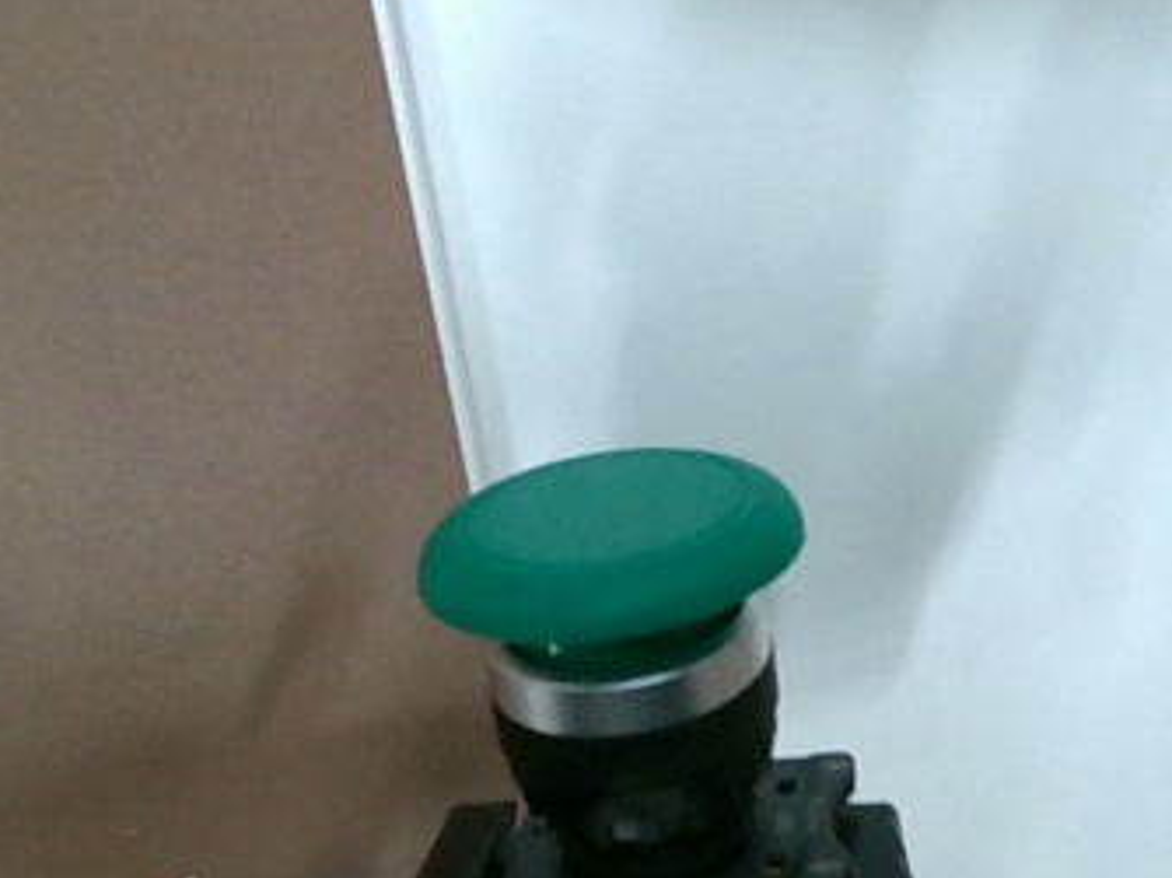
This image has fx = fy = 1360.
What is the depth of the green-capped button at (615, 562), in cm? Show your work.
Physical span ≈ 3.9 cm
Edges: (425, 596), (801, 530)
Apparent span = √((801 - 425)² + (596 - 530)²) = 382 px
Depth = focal length · physical span / apparent span = 1360 · 3.9 / 382 = 13.9 cm
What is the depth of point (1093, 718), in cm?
24.1
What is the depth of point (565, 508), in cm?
14.4
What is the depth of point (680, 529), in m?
0.139
